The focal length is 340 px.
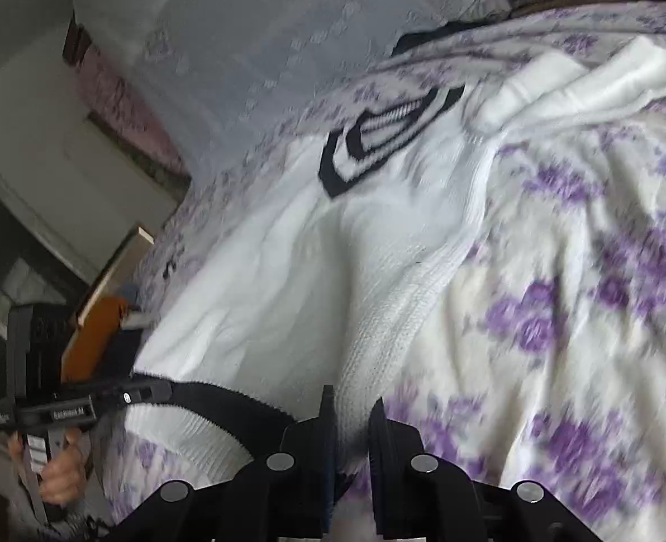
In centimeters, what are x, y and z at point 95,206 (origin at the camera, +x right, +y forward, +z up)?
(-128.6, 151.9, 38.4)

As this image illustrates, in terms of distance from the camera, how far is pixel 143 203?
5.599ft

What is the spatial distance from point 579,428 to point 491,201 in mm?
145

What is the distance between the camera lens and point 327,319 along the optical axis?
21.0cm

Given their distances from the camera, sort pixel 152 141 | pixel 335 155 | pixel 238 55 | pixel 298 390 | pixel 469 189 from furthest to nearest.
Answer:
pixel 152 141 → pixel 238 55 → pixel 335 155 → pixel 469 189 → pixel 298 390

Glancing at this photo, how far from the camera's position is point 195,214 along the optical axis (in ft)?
2.926

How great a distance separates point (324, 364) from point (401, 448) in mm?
102

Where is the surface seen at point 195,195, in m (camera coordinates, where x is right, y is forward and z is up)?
(-0.484, 1.132, 0.275)

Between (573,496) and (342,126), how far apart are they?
1.797 ft

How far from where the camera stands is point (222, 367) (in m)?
0.253

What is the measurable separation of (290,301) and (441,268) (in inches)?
4.91

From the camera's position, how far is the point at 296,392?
18.3 centimetres

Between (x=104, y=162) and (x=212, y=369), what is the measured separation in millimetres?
1868

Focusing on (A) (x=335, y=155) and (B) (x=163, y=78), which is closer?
(A) (x=335, y=155)

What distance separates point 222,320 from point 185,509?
24.8 cm

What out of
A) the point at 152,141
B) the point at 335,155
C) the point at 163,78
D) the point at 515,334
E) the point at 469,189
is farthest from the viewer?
the point at 152,141

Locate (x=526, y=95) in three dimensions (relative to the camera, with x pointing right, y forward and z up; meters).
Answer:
(0.162, 0.236, 0.157)

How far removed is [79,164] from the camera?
1439 mm

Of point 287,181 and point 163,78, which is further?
point 163,78

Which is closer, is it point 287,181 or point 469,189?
point 469,189

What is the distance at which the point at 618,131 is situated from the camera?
0.158 metres

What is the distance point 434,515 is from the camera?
57 mm

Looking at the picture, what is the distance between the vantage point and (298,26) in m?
0.703
